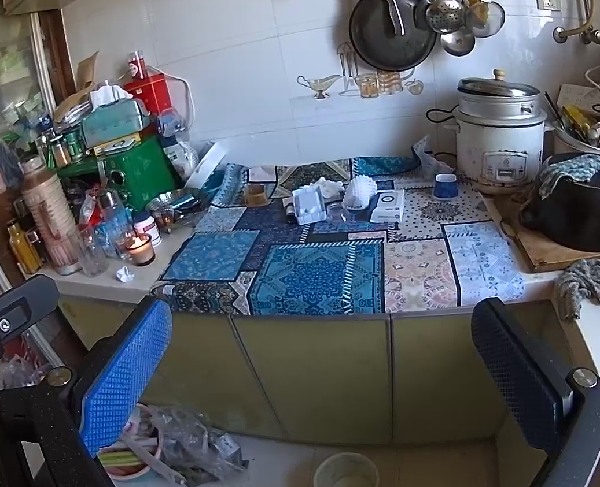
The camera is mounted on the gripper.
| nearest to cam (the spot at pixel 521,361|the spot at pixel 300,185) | the spot at pixel 521,361 |
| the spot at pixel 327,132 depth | 1.031 m |
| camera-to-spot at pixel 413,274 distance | 0.635 m |
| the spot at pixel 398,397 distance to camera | 0.808 m |
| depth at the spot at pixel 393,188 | 0.926 m |
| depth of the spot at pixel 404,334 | 0.670 m |
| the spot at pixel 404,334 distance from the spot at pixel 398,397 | 0.251 m |
